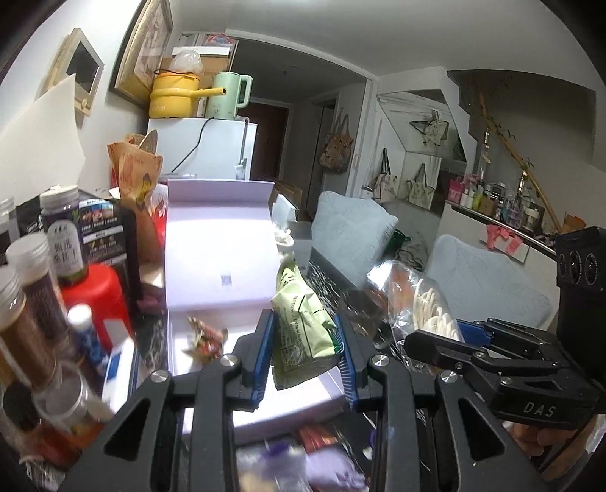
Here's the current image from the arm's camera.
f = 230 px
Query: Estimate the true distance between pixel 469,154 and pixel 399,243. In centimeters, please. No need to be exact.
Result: 110
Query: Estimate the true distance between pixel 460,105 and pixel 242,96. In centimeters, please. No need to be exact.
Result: 164
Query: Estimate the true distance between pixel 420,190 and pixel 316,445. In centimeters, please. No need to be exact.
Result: 268
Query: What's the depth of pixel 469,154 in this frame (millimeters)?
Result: 1479
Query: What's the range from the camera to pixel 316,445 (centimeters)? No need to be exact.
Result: 20
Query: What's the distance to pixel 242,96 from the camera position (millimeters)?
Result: 876
